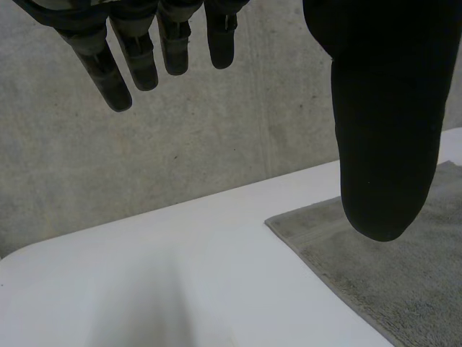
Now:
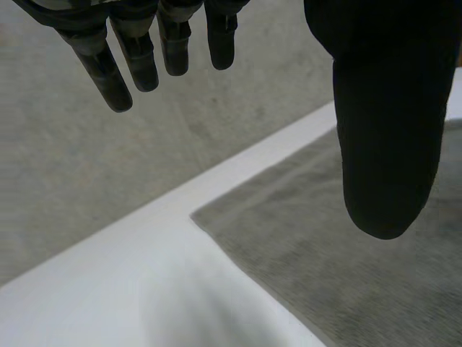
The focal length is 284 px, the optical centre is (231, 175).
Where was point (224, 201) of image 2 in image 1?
[307, 215]
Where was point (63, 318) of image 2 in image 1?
[116, 297]
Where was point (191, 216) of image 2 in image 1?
[267, 222]
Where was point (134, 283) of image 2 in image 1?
[202, 281]
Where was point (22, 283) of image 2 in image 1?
[67, 243]
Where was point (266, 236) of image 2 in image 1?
[375, 269]
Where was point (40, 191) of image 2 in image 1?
[108, 154]
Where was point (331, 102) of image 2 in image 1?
hidden
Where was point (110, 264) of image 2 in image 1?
[168, 251]
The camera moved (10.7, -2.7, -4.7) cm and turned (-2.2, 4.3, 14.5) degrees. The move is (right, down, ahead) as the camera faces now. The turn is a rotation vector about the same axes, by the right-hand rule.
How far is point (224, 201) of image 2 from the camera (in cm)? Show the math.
In image 1: (307, 215)
Lens distortion: small
With the camera's turn undone = (307, 215) rotated by (2.2, -4.3, -14.5) degrees = (291, 186)
Parallax in x = 291 − 224 = 67 px
Pixels from centre = 291 − 231 = 60 px
Depth = (focal length × move right − pixels from centre × move ahead) ÷ parallax = (284 × 10.7 − 60 × (-4.7)) ÷ 67 = (3038.8 − (-282)) ÷ 67 = 3320.8 ÷ 67 = 49.6 cm
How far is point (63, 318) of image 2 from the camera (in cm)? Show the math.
In image 1: (116, 297)
Lens distortion: small
With the camera's turn undone = (116, 297) rotated by (2.2, -4.3, -14.5) degrees = (127, 315)
Parallax in x = 127 − 63 = 64 px
Pixels from centre = 127 − 231 = -104 px
Depth = (focal length × move right − pixels from centre × move ahead) ÷ parallax = (284 × 10.7 − (-104) × (-4.7)) ÷ 64 = (3038.8 − 488.8) ÷ 64 = 2550 ÷ 64 = 39.8 cm
